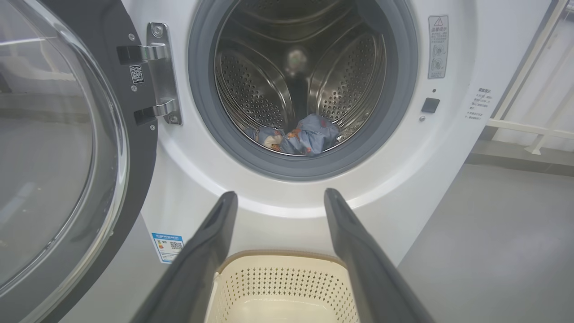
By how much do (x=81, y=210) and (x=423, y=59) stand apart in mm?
440

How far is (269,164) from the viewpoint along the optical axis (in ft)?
1.245

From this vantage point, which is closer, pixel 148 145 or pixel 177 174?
pixel 148 145

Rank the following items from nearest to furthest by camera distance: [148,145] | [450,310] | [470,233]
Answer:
[148,145] < [450,310] < [470,233]

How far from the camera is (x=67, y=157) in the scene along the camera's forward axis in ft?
0.598

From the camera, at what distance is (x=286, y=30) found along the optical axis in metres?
0.520

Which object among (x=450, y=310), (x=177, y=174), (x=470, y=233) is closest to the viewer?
(x=177, y=174)

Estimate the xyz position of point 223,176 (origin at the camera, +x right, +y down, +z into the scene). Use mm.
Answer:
(-114, 36, 387)

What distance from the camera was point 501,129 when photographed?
1204 mm

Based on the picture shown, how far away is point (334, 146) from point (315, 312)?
36.7cm

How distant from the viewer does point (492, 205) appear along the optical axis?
838mm

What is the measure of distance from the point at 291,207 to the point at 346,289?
0.199m

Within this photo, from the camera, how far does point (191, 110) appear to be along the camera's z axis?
12.71 inches

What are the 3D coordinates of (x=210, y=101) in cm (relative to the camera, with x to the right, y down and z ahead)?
(-11.2, -8.1, 31.6)

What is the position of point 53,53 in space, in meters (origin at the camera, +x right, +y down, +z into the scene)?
(-0.178, -0.079, 0.152)

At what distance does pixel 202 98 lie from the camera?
31.2 cm

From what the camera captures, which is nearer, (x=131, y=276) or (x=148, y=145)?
(x=148, y=145)

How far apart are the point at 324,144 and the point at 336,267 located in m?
0.249

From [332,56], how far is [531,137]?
1423 millimetres

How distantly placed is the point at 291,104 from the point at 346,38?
21.6 cm

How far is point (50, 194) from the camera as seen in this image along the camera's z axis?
0.177 m

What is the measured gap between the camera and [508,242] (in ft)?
2.214

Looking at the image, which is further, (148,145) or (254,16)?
(254,16)
